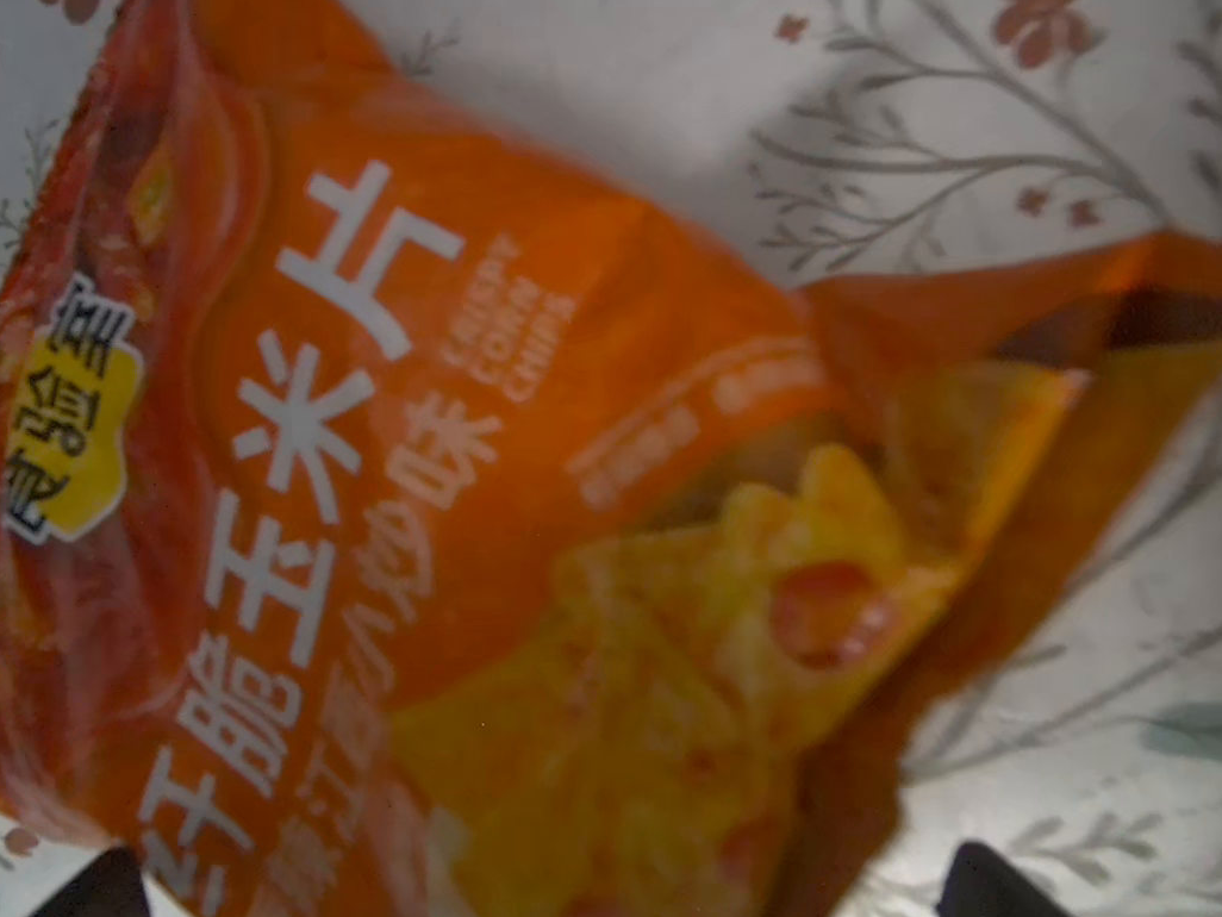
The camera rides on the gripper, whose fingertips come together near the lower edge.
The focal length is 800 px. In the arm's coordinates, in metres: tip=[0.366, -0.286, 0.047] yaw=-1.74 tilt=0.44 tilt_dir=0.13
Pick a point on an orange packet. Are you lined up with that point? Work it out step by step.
Orange packet: pixel (456, 528)
Spot straight below the gripper: (533, 900)
Gap right in the image ~ -0.004 m
Gap up in the image ~ 0.044 m
Image right, in the arm's axes = (cos(yaw), sin(yaw)) = (cos(-1.74), sin(-1.74)) = (-0.168, -0.986)
Image up, in the arm's axes = (-sin(yaw), cos(yaw)) = (0.986, -0.168)
Move = gap right * image right + gap up * image up = -0.004 * (-0.168, -0.986) + 0.044 * (0.986, -0.168) = (0.044, -0.003) m
Goal = tip + move = (0.366, -0.286) + (0.044, -0.003) = (0.410, -0.289) m
Distance to move = sqrt(0.044**2 + (-0.003)**2) = 0.044 m
Lined up (within 0.02 m)? 0.044 >= 0.02, so no
